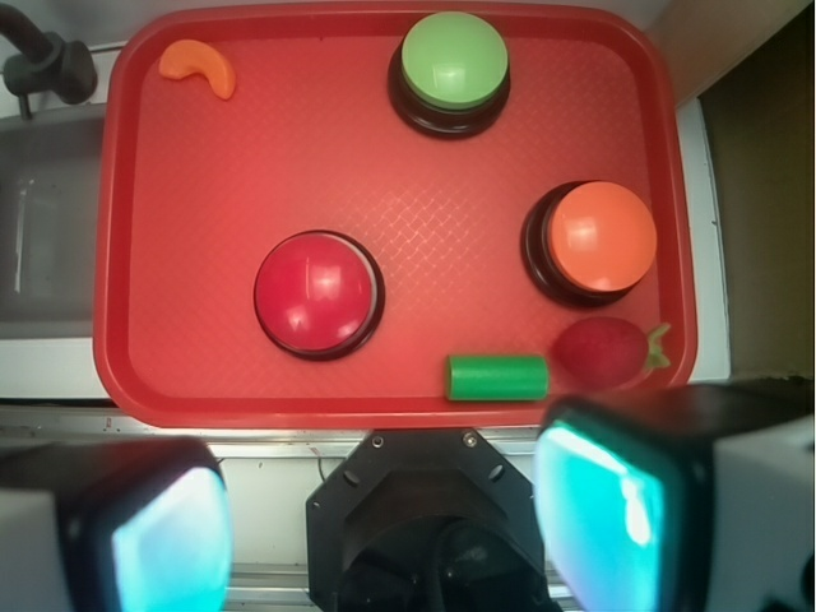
A grasp on the red button located at (316, 290) requires a jaw opening of about 3.2 inches.
The vector from the green cylinder located at (496, 375) to the pale green button located at (453, 60) has a length of 8.0 inches.
Between the red tray located at (231, 166) and the orange button located at (599, 236), the distance is 9.9 inches.
A grasp on the green cylinder requires a jaw opening of about 1.1 inches.
The object referred to as the green cylinder is roughly 2.5 inches long.
